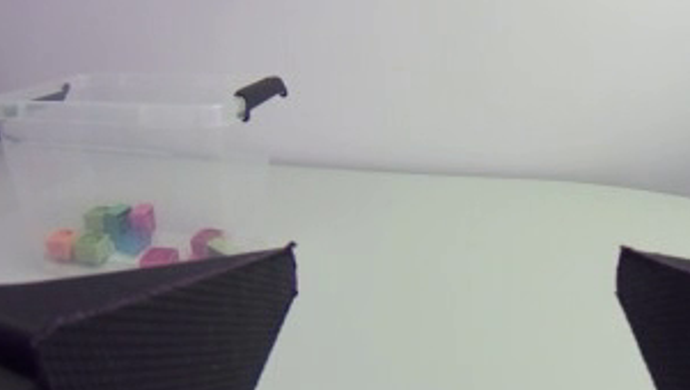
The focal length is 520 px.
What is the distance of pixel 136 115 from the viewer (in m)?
0.385

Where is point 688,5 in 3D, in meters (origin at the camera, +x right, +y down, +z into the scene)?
(0.522, -0.287, 0.636)

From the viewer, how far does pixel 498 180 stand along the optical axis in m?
0.769

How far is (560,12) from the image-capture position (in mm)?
689

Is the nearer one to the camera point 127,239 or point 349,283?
point 127,239

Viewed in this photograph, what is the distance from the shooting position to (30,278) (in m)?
0.473

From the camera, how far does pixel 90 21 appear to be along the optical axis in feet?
2.813

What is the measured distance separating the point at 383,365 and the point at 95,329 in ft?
1.129

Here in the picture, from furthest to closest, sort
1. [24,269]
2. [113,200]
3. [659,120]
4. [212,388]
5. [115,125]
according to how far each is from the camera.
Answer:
1. [659,120]
2. [24,269]
3. [113,200]
4. [115,125]
5. [212,388]

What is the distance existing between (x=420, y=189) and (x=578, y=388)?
1.420 ft

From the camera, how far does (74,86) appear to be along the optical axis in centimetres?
55.7

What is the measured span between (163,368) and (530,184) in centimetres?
73.3

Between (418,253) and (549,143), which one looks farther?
(549,143)

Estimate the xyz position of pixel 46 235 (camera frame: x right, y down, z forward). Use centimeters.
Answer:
(-30.9, 5.0, 47.3)

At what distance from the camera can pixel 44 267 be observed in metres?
0.496

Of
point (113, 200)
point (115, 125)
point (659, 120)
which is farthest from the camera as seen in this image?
point (659, 120)

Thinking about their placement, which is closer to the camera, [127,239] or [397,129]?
[127,239]

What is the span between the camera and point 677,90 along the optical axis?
68.8cm

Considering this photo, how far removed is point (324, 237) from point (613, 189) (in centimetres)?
44.1

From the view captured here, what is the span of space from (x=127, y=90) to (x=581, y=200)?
0.608m

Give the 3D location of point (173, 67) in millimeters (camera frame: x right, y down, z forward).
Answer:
(-304, -207, 851)

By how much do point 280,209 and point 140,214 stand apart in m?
0.253

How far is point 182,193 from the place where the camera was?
16.37 inches
